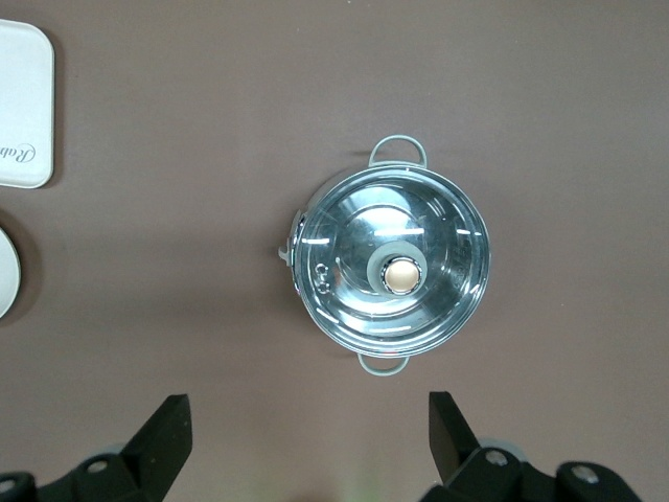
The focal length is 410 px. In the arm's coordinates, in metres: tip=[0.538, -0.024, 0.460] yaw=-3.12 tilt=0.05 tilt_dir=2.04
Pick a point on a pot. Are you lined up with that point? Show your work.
Pot: pixel (389, 267)
Spot straight below the gripper: (319, 252)
Offset right in the picture ≈ 0.079 m
Offset up in the picture ≈ -0.005 m
Picture right, in the arm's axes = (cos(yaw), sin(yaw)) = (cos(-3.12), sin(-3.12)) = (-1.000, -0.022)
Picture up, in the arm's axes = (-sin(yaw), cos(yaw)) = (0.022, -1.000)
Move = offset right × picture right + offset up × picture up = 0.079 × (-1.000, -0.022) + (-0.005) × (0.022, -1.000) = (-0.079, 0.003) m
Goal = tip + move = (0.538, -0.024) + (-0.079, 0.003) = (0.459, -0.021) m
Distance to move = √((-0.079)² + 0.003²) = 0.079 m
Lined up (within 0.02 m)? 0.079 ≥ 0.02, so no
